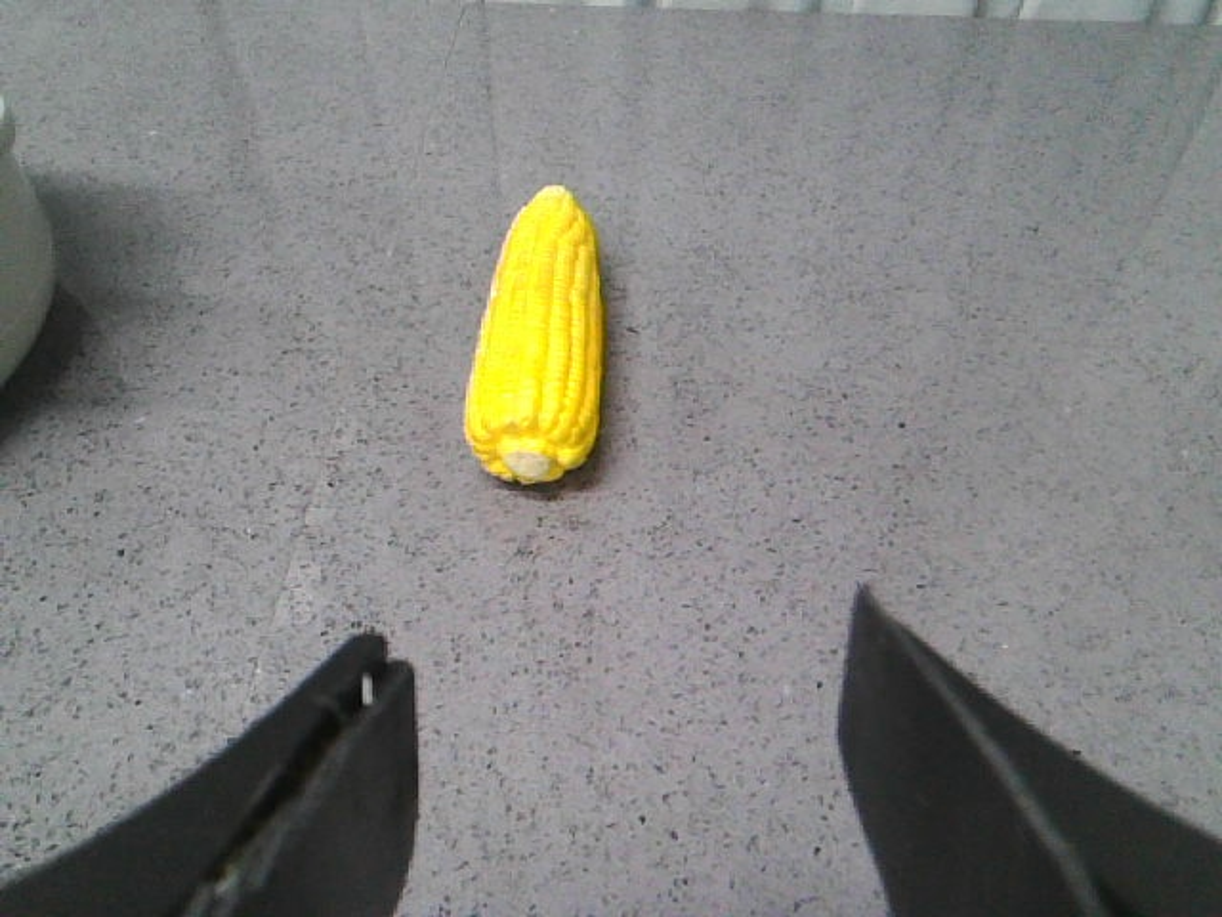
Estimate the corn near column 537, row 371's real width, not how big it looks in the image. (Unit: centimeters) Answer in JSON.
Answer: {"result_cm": 5.0}
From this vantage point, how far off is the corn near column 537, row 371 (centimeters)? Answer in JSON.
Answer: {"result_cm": 35.2}
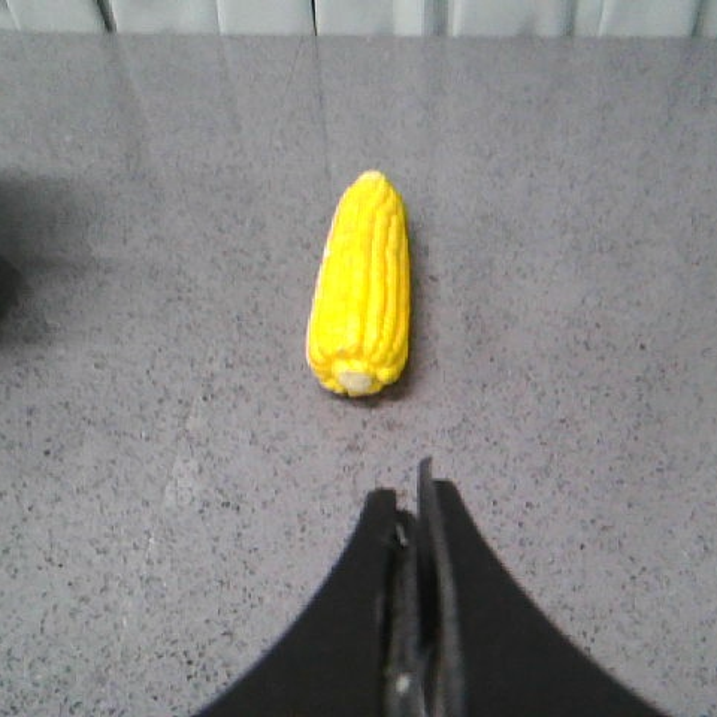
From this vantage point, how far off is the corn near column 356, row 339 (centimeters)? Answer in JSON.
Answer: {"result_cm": 35.0}
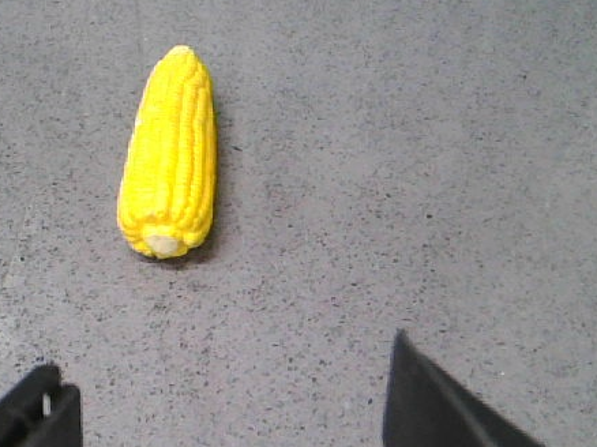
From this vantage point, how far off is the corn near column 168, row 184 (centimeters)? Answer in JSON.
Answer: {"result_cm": 34.9}
